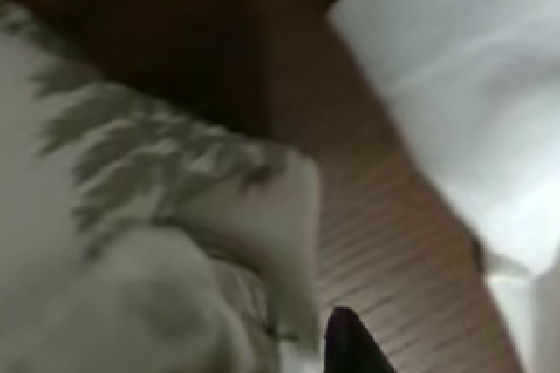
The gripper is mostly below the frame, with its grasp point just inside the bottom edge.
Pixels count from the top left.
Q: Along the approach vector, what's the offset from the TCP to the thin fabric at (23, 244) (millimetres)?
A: Roughly 30 mm.
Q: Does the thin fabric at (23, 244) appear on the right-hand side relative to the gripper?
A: Nope.
